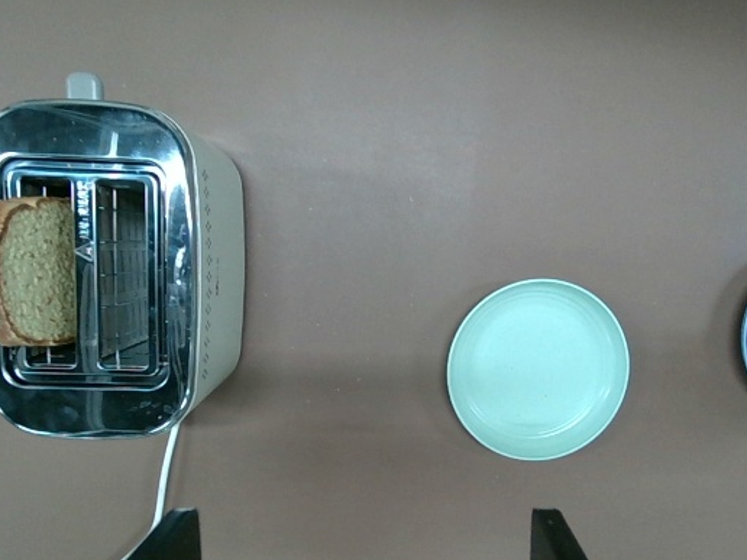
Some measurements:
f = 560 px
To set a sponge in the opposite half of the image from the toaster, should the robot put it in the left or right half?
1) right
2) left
1
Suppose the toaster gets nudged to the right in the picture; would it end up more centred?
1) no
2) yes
2
